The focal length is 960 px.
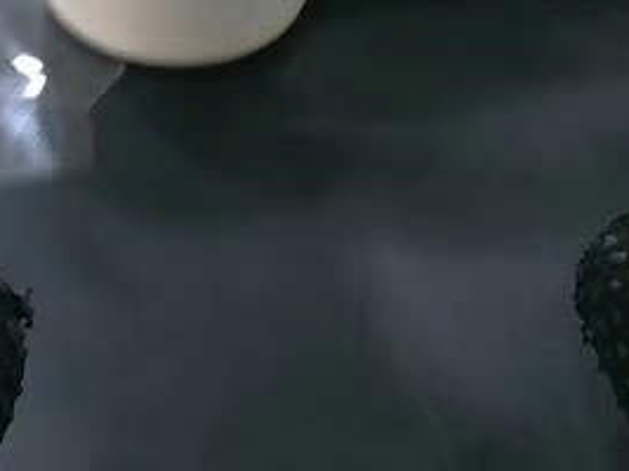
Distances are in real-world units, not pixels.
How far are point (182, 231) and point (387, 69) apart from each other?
56 mm

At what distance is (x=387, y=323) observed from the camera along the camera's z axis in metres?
0.151

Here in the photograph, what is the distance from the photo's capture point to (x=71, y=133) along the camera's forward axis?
0.535ft

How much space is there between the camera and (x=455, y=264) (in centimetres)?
16.0

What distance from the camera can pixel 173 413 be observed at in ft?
0.444

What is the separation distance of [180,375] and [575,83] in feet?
0.333

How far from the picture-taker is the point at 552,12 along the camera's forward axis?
0.200 m

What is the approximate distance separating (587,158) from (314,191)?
53 mm

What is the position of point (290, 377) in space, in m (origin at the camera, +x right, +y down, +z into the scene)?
(-0.003, 0.021, 0.142)

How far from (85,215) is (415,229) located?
2.19 inches

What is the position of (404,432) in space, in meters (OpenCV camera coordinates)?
(0.013, 0.028, 0.140)

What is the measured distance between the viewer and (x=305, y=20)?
0.614 ft

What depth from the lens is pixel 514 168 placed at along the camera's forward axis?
175 millimetres

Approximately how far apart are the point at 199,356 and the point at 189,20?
0.199 ft

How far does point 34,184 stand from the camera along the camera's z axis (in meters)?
0.155

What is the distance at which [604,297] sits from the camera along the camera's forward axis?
9.9cm

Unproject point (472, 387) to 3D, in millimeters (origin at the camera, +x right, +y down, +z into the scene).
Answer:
(24, 23, 146)

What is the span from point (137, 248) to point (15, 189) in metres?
0.024
